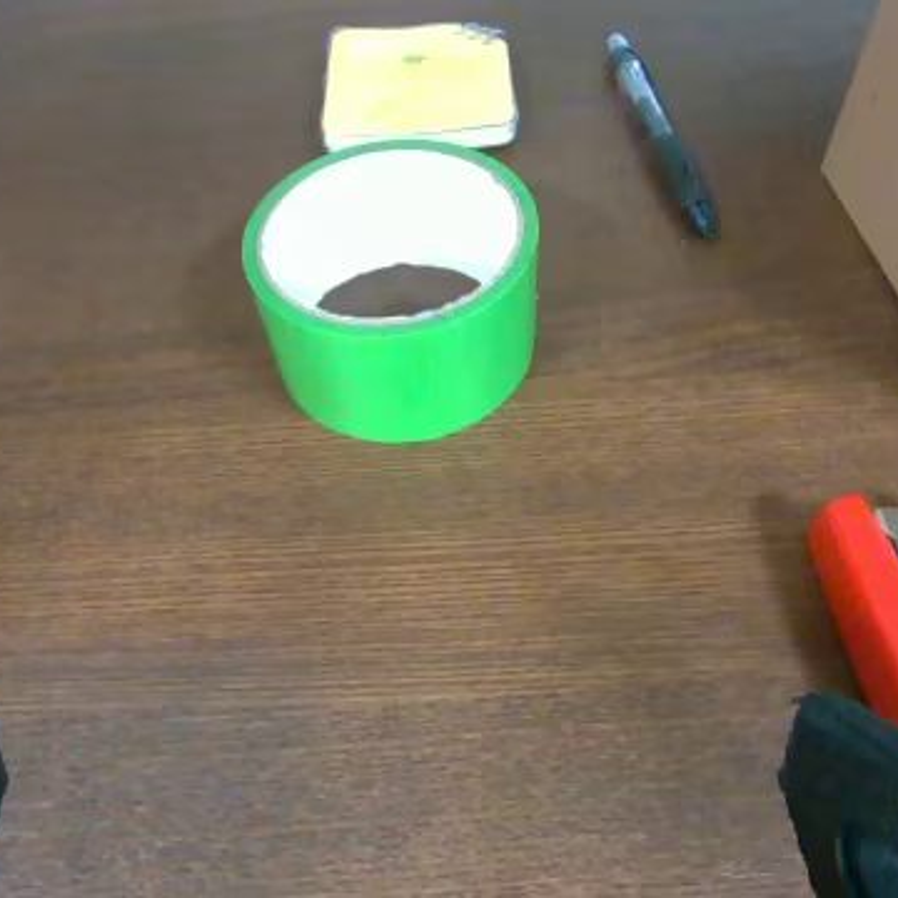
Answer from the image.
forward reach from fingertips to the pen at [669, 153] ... 26.5 centimeters
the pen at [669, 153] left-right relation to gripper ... right
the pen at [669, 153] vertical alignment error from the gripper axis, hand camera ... up by 3.8 centimeters
